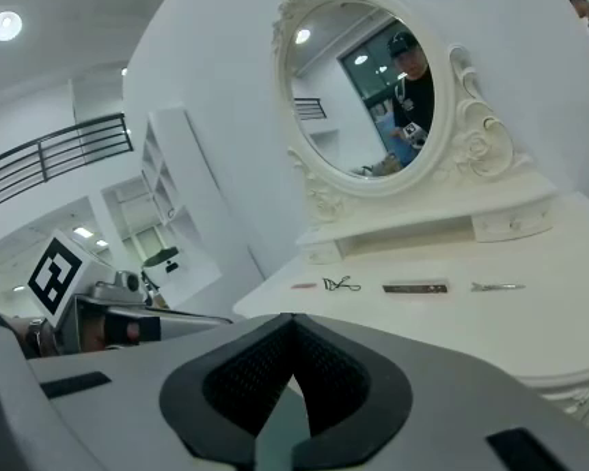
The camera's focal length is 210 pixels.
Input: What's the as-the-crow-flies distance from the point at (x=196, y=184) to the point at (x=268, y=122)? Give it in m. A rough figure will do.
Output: 0.68 m
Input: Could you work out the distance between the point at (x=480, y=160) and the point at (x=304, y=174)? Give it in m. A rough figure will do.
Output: 0.56 m
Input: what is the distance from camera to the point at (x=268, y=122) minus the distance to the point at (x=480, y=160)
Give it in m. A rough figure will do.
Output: 0.44 m
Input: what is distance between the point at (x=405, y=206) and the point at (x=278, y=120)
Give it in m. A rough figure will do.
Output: 0.60 m
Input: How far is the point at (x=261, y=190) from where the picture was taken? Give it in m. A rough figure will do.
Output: 1.03 m
